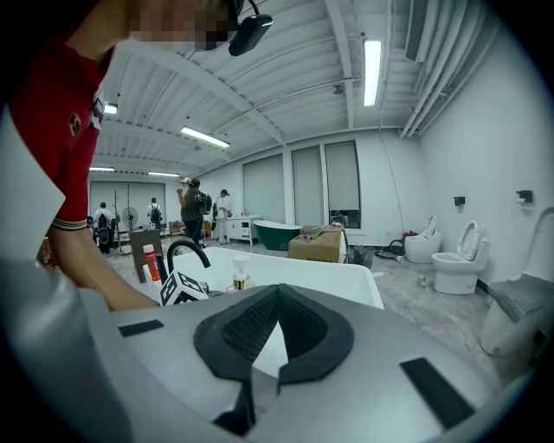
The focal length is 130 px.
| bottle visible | Yes. |
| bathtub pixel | 303,272 |
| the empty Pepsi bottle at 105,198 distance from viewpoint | Not visible. |
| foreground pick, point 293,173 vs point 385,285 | Point 385,285. |
